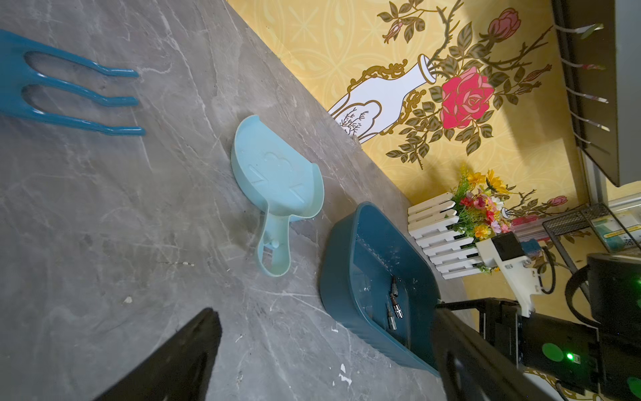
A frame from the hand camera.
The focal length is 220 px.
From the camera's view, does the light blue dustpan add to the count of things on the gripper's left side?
yes
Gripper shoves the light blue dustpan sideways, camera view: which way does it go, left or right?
left
